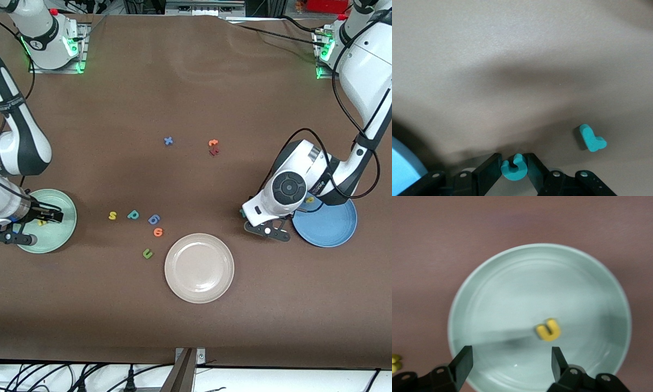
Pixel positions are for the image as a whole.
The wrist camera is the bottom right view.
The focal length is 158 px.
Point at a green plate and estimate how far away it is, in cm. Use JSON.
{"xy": [514, 286], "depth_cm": 18.2}
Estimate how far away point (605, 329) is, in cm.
18.6
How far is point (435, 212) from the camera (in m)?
0.17
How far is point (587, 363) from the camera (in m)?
0.20
